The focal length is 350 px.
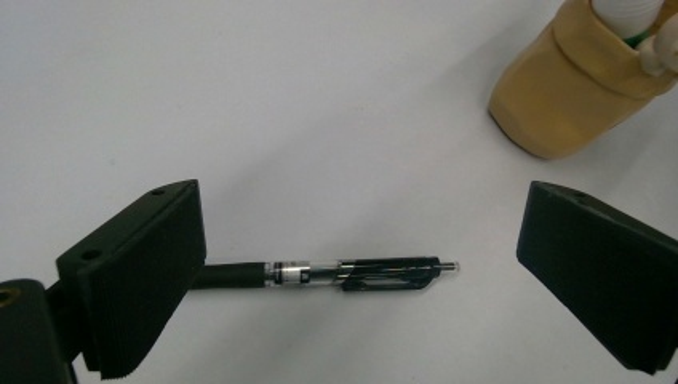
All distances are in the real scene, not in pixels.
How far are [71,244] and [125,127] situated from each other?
0.216ft

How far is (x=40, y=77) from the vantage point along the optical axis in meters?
0.191

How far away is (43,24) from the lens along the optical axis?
205 mm

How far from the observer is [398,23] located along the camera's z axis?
0.249 meters

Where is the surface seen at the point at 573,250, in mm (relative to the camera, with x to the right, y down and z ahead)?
(55, 14, 82)

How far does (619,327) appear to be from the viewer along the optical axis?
72 millimetres

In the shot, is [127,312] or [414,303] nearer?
[127,312]

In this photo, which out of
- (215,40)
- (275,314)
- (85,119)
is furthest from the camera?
(215,40)

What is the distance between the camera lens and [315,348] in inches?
6.26

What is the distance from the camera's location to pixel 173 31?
21.7 cm

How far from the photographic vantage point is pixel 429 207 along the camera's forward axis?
0.641 ft

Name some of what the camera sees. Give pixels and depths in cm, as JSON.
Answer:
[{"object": "black pen", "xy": [350, 274], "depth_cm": 16.7}]

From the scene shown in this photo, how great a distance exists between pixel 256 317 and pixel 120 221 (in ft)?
0.340

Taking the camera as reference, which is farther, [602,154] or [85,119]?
[602,154]

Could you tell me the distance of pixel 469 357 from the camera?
167 mm

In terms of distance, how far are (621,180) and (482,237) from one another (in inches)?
4.44

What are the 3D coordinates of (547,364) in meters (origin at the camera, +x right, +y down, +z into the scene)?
(0.104, 0.085, 0.171)

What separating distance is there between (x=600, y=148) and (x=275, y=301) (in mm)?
230
